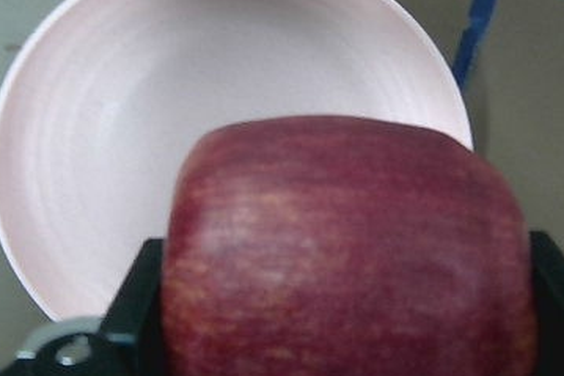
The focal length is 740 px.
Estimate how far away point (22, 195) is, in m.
0.310
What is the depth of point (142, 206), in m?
0.328
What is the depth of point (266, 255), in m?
0.121
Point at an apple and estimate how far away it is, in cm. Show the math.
Pixel: (347, 309)
Edges: (162, 294), (530, 294)
Apparent size = 530 - 162 = 368 px
Real size ≈ 6.4 cm
Distance = focal length * real size / apparent size = 740 * 6.4 / 368 = 12.9 cm
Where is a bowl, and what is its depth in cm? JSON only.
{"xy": [194, 40], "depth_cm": 30.8}
